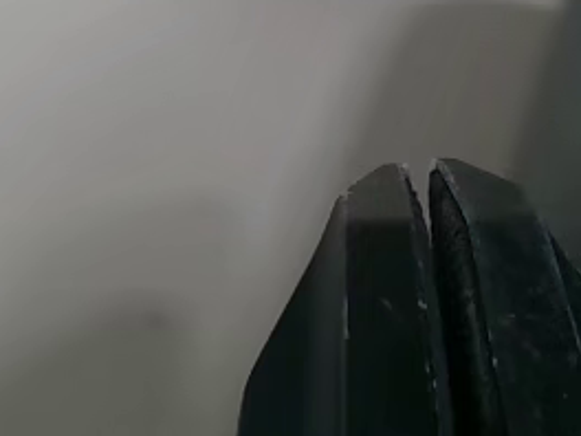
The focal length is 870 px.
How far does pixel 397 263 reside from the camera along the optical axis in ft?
0.236

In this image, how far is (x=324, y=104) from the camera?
128 millimetres

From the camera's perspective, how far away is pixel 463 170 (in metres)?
0.085

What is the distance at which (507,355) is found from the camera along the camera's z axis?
0.064 meters

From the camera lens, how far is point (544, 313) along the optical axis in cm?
6.7

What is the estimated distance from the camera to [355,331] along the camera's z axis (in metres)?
0.067

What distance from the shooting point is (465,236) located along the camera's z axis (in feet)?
0.242
